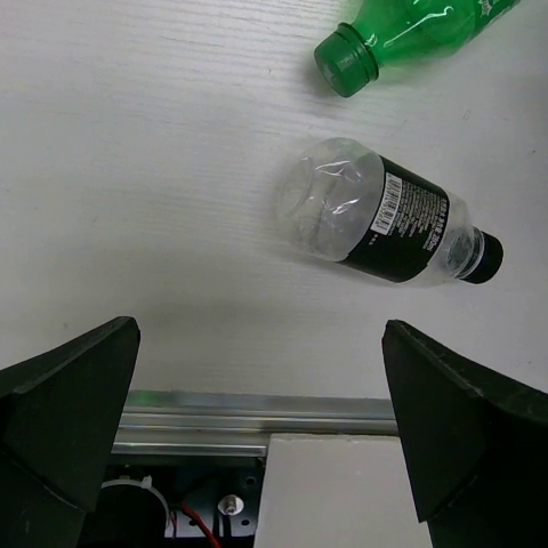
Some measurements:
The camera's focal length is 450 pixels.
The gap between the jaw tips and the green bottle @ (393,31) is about 6.3 in.
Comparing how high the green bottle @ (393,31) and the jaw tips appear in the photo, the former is higher.
